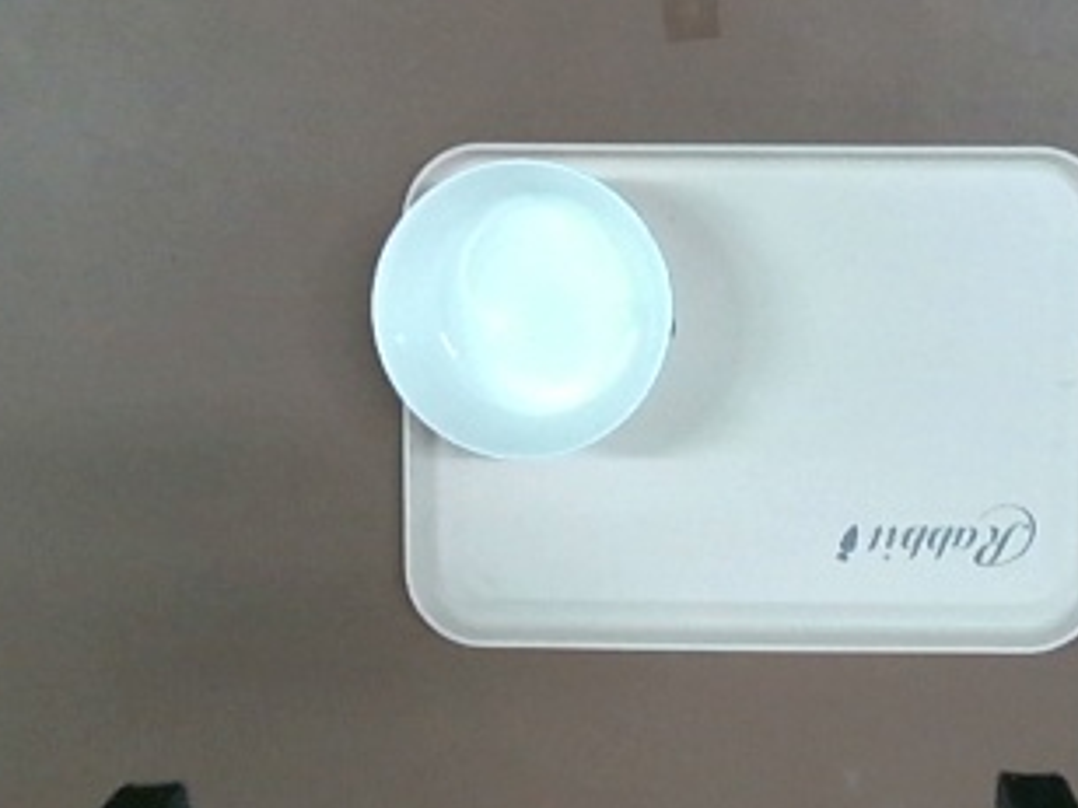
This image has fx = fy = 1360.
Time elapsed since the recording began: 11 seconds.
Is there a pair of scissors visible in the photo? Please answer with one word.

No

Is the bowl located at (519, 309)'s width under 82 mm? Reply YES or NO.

NO

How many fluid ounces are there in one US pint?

There are 16 US fluid ounces in one US pint.

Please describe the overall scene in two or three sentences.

A round, pale bowl rests at the left end of an off-white rectangular tray with rounded corners, on a plain greyish-brown surface. The tray bears the word "Rabbit" in decorative lettering, which appears upside down. Two dark gripper tips are partly visible along the bottom edge of the photo.

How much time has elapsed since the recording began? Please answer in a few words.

11 seconds

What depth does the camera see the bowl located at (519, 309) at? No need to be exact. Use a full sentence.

The distance between the lens and the bowl located at (519, 309) is 575 mm.

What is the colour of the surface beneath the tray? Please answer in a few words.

Greyish brown

